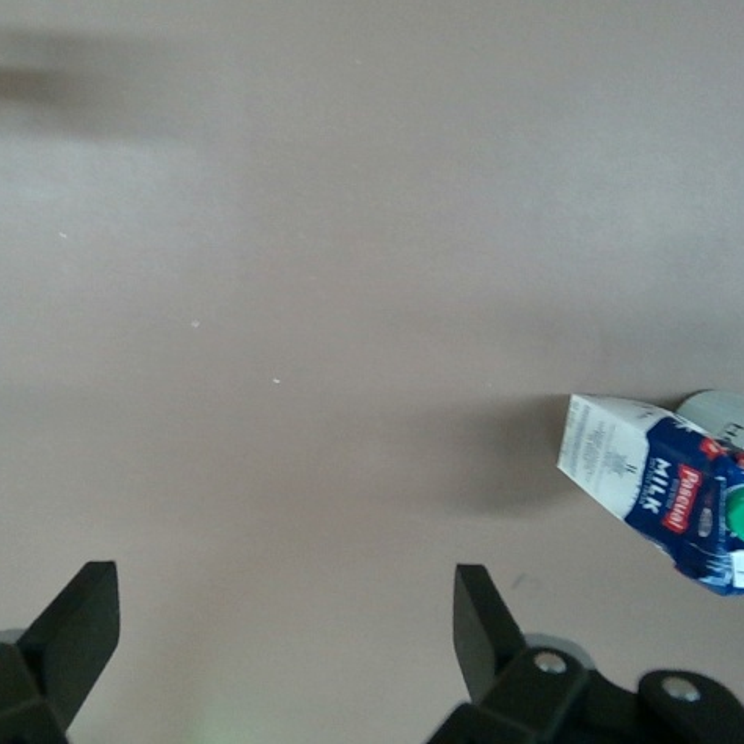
The separation between the fingertips and the milk seen at (671,490) measures 34.6 cm.
